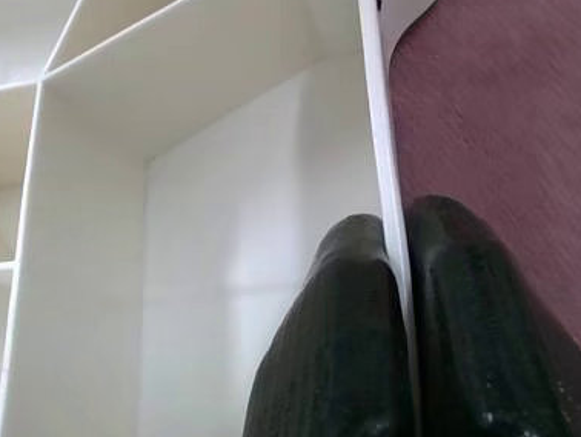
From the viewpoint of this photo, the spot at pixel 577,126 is 13 cm away.
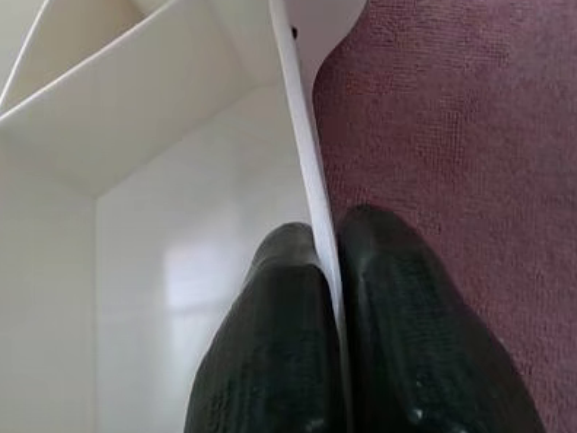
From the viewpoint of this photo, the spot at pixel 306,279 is 7 cm away.
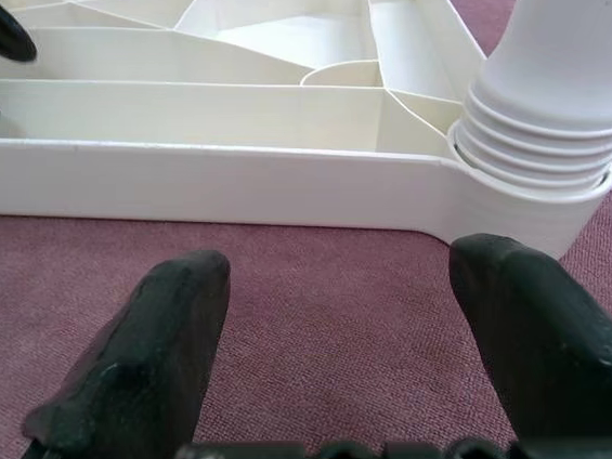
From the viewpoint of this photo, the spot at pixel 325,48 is 31 cm away.
